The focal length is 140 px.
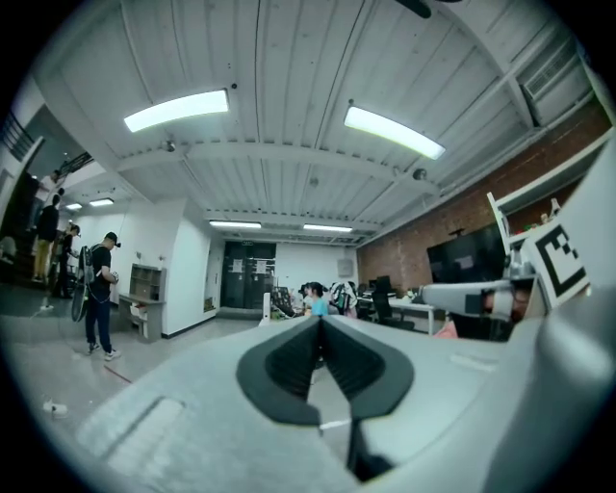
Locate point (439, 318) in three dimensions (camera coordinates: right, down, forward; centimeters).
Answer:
(231.9, 138.7, 208.7)

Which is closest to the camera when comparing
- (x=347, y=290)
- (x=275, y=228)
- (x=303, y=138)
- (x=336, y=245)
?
(x=303, y=138)

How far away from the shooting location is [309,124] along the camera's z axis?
4.580ft

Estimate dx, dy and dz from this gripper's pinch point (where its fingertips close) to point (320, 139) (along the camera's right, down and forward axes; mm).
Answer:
(39, -1367, 1468)

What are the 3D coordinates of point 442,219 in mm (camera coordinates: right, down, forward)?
(2388, -490, 2239)

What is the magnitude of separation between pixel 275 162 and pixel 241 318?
4436 mm

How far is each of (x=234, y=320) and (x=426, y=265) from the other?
5205mm

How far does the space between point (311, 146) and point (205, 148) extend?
4.601 feet

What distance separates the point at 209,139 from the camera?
1.380 metres

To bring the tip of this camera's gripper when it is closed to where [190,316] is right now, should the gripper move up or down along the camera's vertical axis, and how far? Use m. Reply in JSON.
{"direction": "down", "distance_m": 1.529}

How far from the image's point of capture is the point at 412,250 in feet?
9.765

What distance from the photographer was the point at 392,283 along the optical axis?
3518 millimetres

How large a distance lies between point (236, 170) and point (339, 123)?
1.680m

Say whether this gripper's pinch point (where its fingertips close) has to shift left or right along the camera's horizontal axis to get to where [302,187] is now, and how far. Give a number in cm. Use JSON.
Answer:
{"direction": "left", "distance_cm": 25.3}

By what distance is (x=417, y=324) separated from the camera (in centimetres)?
255.9

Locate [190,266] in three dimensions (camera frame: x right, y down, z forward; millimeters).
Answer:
(-2774, 472, 2609)

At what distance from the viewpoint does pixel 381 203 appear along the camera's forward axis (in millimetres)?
3070

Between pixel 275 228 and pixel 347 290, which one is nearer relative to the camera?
pixel 347 290

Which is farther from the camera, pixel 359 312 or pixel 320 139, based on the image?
pixel 359 312

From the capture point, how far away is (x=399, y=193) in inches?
104.26

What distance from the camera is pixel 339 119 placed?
1332 millimetres

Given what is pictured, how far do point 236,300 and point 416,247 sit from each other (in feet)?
17.631

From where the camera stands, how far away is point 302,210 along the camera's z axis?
11.143 feet

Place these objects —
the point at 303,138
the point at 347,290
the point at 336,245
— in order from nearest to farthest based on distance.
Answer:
the point at 303,138
the point at 347,290
the point at 336,245

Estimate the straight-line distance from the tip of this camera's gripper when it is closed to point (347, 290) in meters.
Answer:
2.058

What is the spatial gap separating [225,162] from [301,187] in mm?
1331

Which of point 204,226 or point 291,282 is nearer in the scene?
point 204,226
